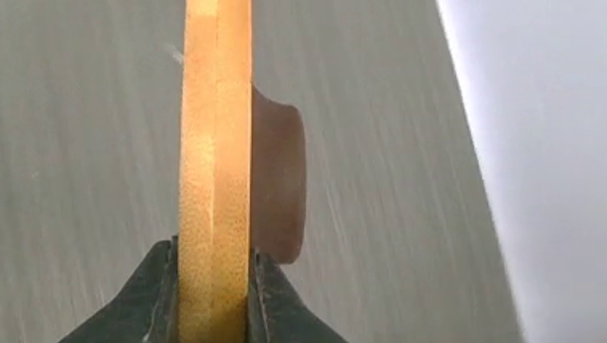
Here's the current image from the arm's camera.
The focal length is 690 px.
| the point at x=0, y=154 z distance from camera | 40.3 cm |
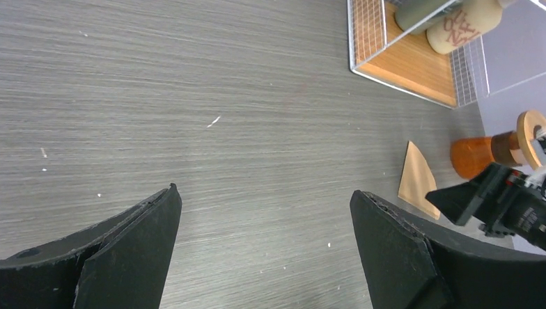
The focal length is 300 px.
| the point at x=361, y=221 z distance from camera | 13.2 cm |
